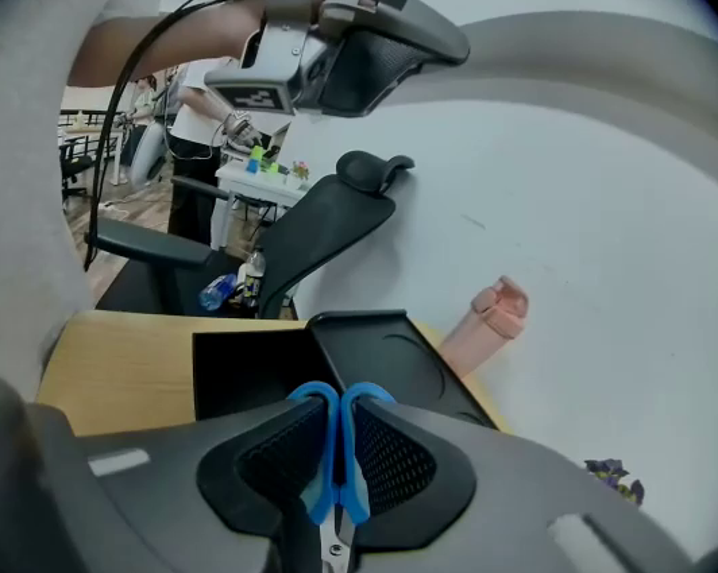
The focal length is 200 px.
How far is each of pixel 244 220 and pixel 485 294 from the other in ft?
8.038

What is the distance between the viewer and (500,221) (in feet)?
1.282

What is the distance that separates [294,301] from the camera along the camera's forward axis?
1.248 meters

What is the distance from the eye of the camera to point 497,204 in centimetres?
39.8

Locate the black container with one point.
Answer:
(246, 367)

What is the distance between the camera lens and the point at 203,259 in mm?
301

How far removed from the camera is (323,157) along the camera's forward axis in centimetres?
126.1

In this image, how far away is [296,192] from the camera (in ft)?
3.177

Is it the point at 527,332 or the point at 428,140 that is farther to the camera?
the point at 428,140

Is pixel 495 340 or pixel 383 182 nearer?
pixel 495 340

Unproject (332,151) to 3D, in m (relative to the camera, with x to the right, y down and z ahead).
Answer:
(-0.153, -0.853, 1.165)

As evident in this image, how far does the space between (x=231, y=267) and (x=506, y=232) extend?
36.06 inches

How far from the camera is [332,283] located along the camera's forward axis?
0.909 meters

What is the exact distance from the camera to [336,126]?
3.968 feet

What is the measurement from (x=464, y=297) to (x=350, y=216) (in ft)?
1.187

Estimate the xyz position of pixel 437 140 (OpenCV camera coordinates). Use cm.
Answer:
(24.6, -44.9, 54.6)

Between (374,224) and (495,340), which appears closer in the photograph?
(495,340)

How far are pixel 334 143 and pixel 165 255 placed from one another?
1.290 m
